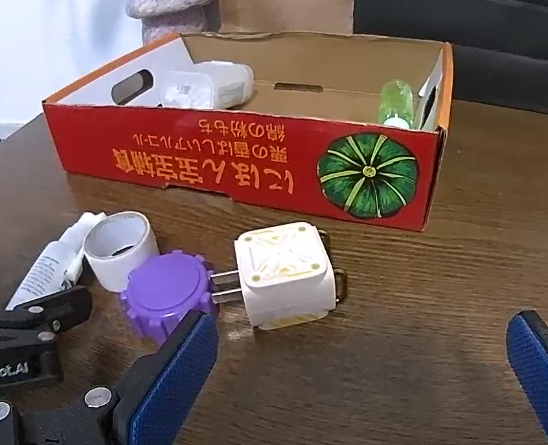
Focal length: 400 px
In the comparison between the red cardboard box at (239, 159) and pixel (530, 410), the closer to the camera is pixel (530, 410).
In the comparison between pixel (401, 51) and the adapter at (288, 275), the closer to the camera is the adapter at (288, 275).
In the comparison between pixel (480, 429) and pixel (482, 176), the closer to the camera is pixel (480, 429).
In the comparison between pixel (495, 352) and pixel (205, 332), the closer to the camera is pixel (205, 332).
